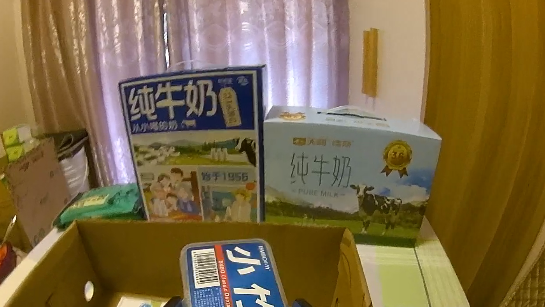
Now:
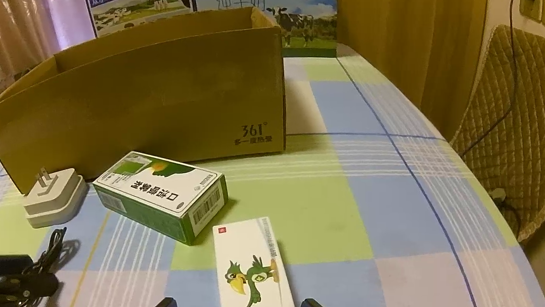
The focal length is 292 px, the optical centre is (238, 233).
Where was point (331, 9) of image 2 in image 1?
[423, 193]
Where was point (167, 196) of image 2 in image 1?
out of view
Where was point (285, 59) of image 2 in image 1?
[358, 249]
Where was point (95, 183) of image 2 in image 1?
out of view
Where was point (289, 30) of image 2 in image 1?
[370, 215]
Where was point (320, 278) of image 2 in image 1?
out of view
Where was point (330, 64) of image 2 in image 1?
[407, 265]
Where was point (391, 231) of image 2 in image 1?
out of view
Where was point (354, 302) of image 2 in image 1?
out of view
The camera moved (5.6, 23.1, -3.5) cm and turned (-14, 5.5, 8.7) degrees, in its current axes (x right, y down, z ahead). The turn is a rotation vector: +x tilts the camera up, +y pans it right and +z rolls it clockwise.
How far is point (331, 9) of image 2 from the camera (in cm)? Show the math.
In image 1: (423, 193)
Lens distortion: too large to triangulate
Depth ≈ 41.7 cm
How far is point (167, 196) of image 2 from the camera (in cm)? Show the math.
In image 1: out of view, so can't triangulate
Depth ≈ 21.3 cm
